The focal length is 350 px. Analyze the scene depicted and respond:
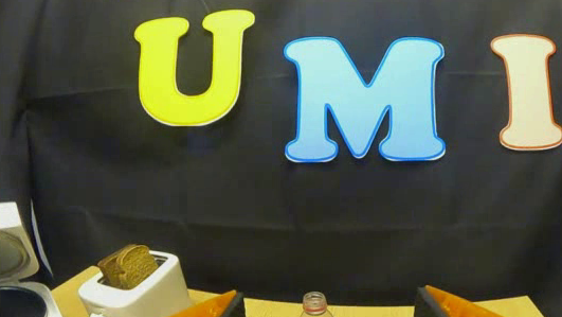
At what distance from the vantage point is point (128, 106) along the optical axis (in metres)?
0.823

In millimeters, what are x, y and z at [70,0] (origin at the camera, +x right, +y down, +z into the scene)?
(-659, -524, 771)

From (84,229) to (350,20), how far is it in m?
0.971

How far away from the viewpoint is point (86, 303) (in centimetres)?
46.5

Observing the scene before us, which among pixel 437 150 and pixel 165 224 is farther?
pixel 165 224

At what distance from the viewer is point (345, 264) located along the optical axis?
0.750m

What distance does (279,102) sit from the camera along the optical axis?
0.759m

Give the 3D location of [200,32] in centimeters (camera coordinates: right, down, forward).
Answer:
(-21.0, -35.4, 78.6)

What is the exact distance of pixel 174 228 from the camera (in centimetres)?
83.8

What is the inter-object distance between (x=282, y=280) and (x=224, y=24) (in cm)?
71.8

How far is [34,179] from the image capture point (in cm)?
81.5

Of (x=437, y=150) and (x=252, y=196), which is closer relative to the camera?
(x=437, y=150)

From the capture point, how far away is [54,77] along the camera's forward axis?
807mm

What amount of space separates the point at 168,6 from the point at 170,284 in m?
0.758

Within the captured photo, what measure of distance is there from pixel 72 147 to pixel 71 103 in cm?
14.2

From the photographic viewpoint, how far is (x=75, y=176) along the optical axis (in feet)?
2.814

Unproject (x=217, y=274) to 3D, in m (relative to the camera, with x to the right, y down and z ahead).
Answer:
(-0.171, 0.336, 0.825)

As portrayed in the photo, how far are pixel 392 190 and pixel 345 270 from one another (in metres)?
0.243

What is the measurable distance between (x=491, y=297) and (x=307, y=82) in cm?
75.2

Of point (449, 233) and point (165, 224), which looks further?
point (165, 224)

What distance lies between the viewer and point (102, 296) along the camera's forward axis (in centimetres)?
46.9
